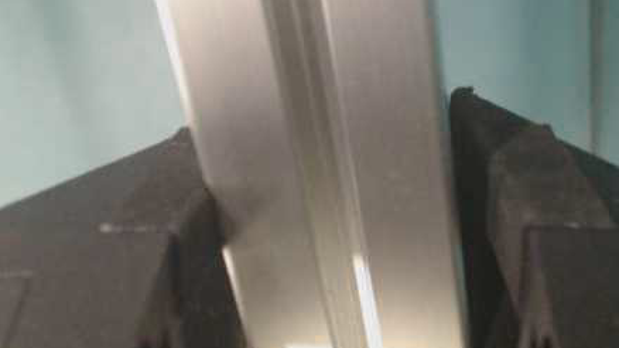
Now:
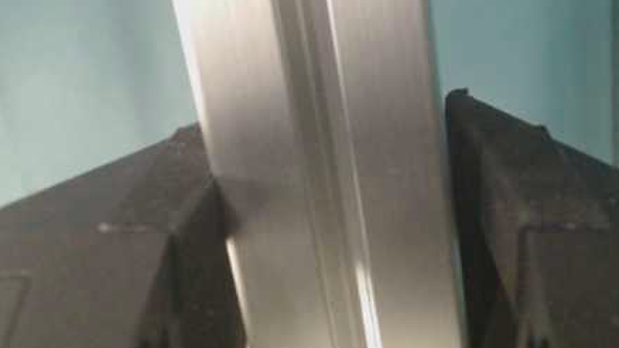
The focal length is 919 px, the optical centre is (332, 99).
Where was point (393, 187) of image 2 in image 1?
moved
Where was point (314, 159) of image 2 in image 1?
moved
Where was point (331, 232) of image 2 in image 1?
moved
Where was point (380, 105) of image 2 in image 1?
moved
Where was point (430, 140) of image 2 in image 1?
moved
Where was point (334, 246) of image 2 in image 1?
moved
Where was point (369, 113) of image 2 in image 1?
moved
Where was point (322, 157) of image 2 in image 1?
moved
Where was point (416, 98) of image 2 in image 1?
moved
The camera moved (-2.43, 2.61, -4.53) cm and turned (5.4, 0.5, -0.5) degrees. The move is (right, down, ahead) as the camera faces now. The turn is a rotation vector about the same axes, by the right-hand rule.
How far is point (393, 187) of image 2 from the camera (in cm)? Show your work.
Match in image 1: it moved, so can't triangulate
Depth ≈ 11.7 cm
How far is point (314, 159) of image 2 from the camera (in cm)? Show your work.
Match in image 1: it moved, so can't triangulate
Depth ≈ 11.8 cm
